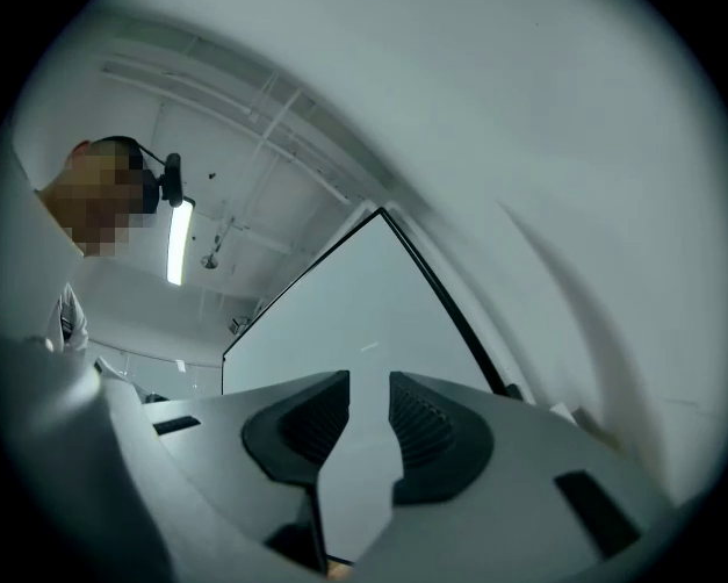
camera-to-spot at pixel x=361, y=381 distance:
0.348 meters.
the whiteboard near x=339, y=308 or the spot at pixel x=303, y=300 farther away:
The spot at pixel x=303, y=300.
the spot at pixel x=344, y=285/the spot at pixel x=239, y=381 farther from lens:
The spot at pixel x=239, y=381.
